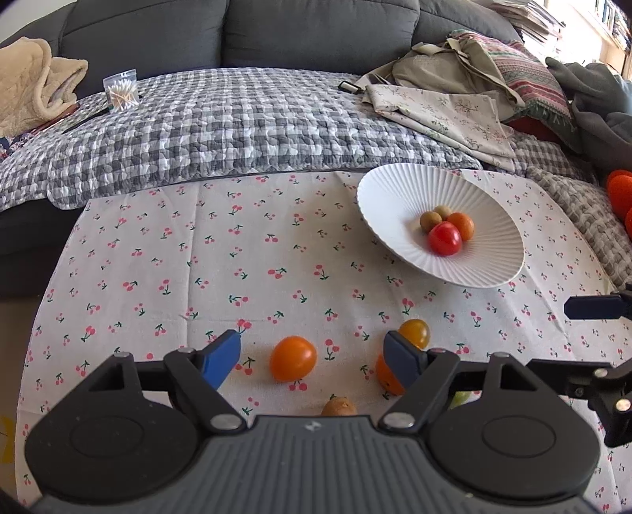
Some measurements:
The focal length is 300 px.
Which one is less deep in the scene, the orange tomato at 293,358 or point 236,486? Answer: point 236,486
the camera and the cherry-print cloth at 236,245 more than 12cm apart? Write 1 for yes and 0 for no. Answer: 1
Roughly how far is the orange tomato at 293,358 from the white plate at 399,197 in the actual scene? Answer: 24.8cm
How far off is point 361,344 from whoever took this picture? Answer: 24.2cm
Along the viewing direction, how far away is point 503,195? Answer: 42.1cm
